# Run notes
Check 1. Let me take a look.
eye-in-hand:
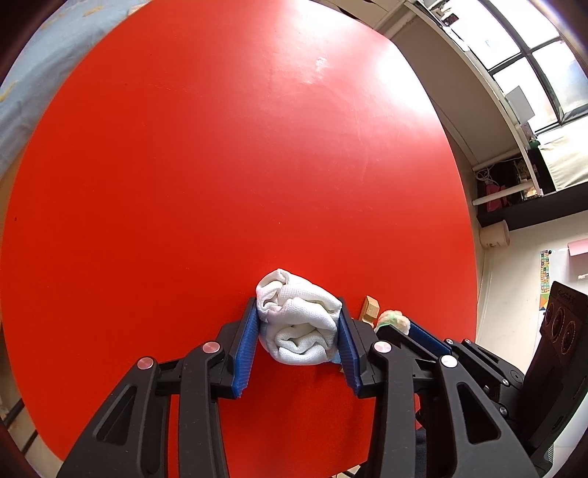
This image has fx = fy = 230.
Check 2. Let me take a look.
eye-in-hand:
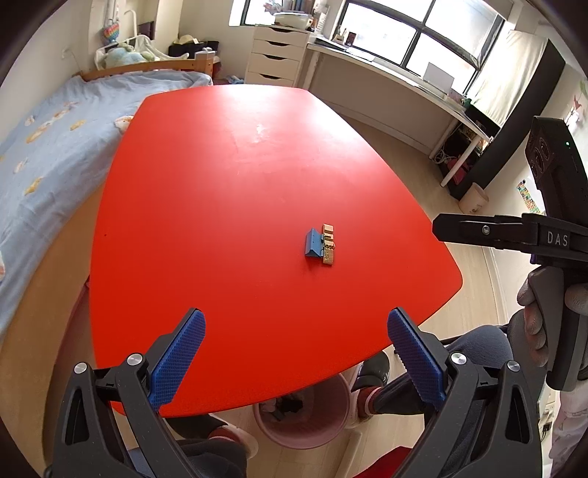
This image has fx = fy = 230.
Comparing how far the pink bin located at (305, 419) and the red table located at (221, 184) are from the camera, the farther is the pink bin.
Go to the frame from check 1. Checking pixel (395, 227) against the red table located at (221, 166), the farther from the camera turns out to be pixel (395, 227).
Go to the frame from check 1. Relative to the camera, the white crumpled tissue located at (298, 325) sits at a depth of 0.09 metres.
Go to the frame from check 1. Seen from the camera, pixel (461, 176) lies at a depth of 1.30 metres.
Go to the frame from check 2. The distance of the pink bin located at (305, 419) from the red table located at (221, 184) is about 0.60 metres.
